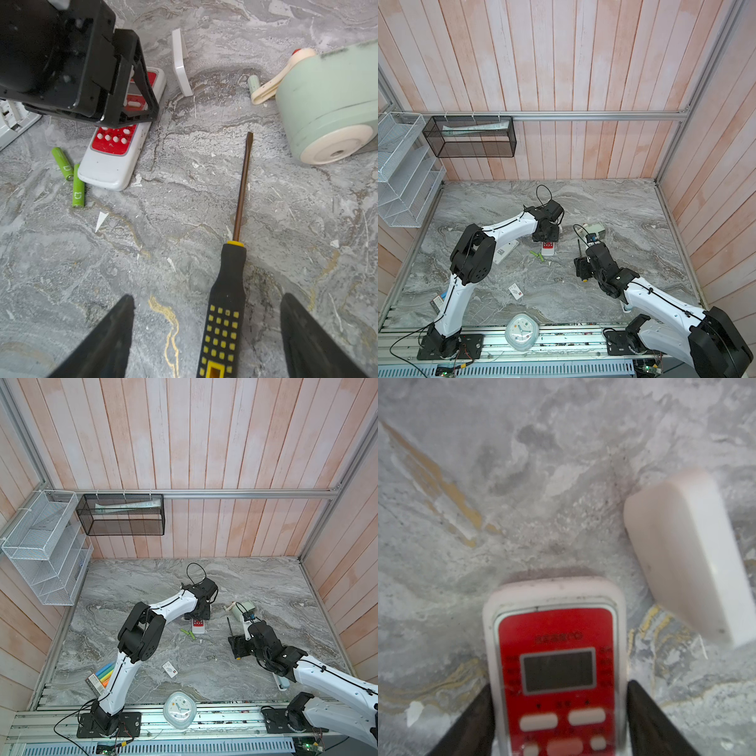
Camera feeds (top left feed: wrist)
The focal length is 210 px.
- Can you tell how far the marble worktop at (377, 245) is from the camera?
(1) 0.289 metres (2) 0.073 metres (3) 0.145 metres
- 3
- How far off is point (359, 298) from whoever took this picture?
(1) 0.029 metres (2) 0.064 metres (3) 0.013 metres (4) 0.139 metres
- 4
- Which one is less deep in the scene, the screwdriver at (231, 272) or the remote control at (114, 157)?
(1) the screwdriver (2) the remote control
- 1
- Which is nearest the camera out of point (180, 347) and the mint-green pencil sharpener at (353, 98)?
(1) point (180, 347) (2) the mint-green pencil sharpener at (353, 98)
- 2
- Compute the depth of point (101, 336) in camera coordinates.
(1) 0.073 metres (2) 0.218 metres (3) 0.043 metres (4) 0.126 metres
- 1
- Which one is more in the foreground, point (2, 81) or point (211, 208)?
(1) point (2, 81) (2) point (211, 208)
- 1
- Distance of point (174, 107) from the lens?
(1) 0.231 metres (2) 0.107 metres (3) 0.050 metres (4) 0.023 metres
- 1
